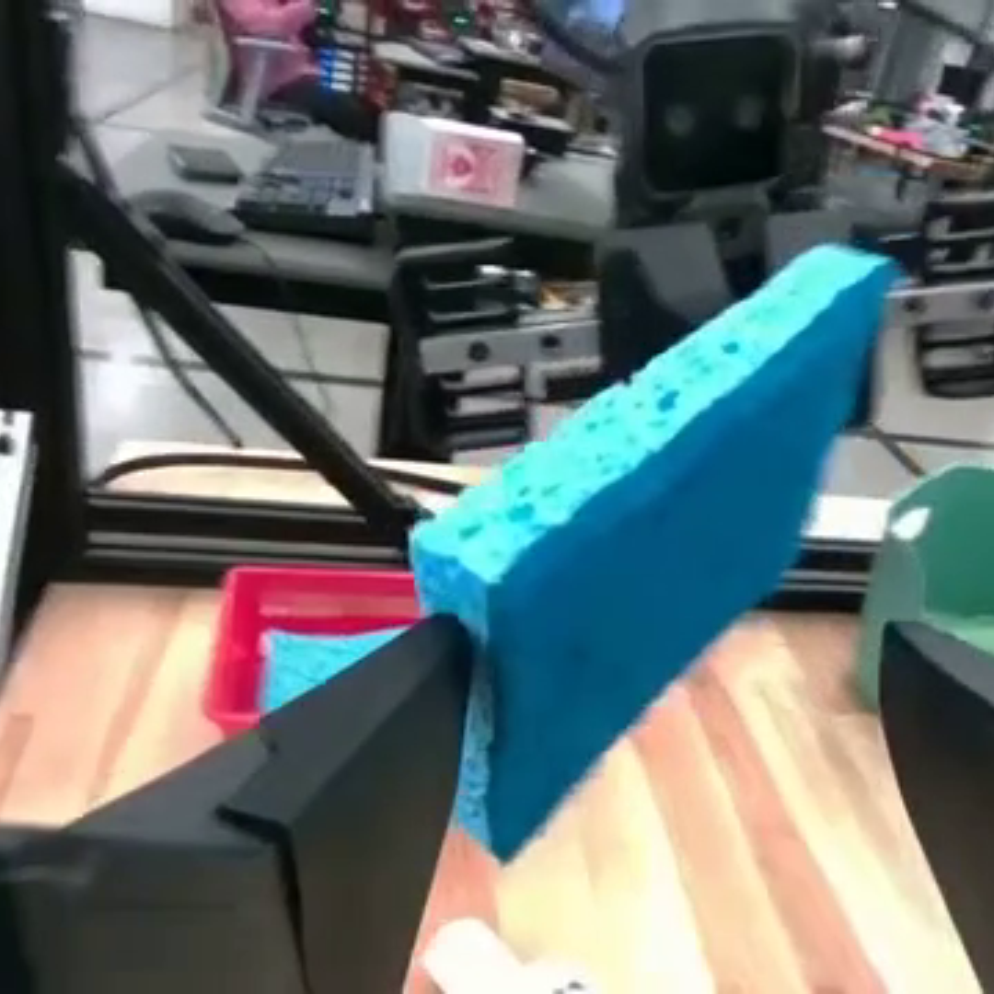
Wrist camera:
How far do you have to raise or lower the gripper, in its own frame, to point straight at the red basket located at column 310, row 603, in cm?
Move the gripper 16.2 centimeters down.
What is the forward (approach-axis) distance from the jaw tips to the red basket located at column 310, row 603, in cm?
Around 33.1 centimeters to go.
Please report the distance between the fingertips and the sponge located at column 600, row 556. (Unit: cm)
Around 1.8 centimeters, I'd say.
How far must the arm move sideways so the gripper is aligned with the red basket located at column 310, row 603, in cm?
Approximately 16.0 centimeters to the left.
